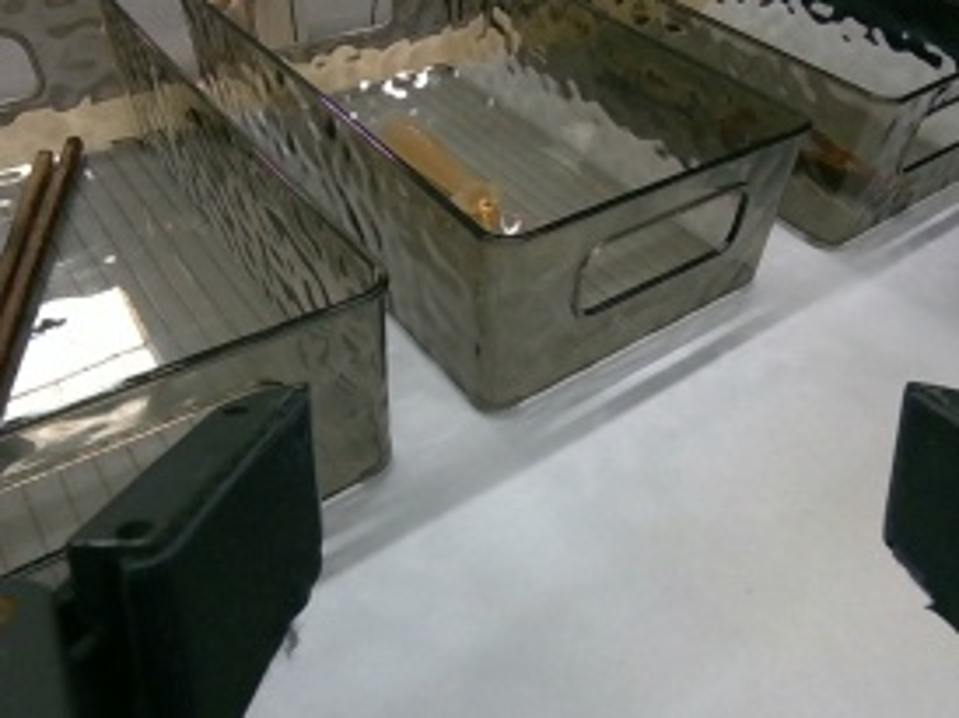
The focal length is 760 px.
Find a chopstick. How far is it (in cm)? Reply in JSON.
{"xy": [1, 330], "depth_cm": 27.2}
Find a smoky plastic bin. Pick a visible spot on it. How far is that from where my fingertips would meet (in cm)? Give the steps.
Where the fingertips would meet: pixel (610, 422), depth ≈ 11.4 cm
Smoky plastic bin: pixel (547, 166), depth ≈ 39.8 cm
Ahead = object depth - fingertip depth = 39.8 - 11.4 = 28.4 cm
Right of the fingertips ≈ -0.9 cm
Down from the fingertips ≈ -11.5 cm
Distance = √(ahead² + right² + down²) = √(28.4² + (-0.9)² + (-11.5)²) = 30.7 cm
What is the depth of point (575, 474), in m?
0.257
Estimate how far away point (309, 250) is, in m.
0.240
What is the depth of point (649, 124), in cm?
35.7
